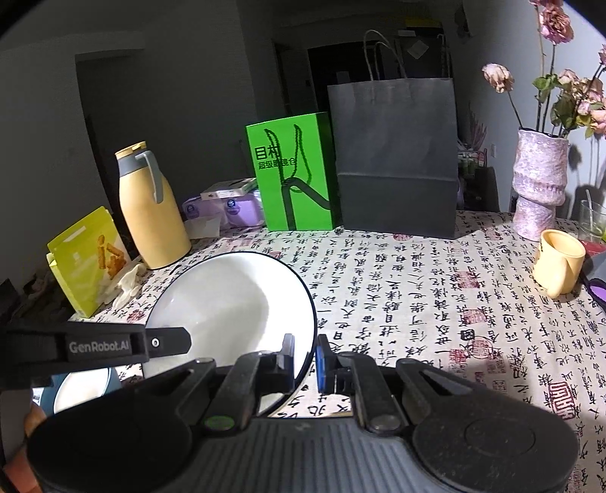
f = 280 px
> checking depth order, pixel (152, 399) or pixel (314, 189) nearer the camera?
Pixel (152, 399).
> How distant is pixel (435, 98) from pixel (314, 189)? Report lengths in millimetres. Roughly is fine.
334mm.
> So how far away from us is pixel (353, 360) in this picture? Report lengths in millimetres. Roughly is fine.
95mm.
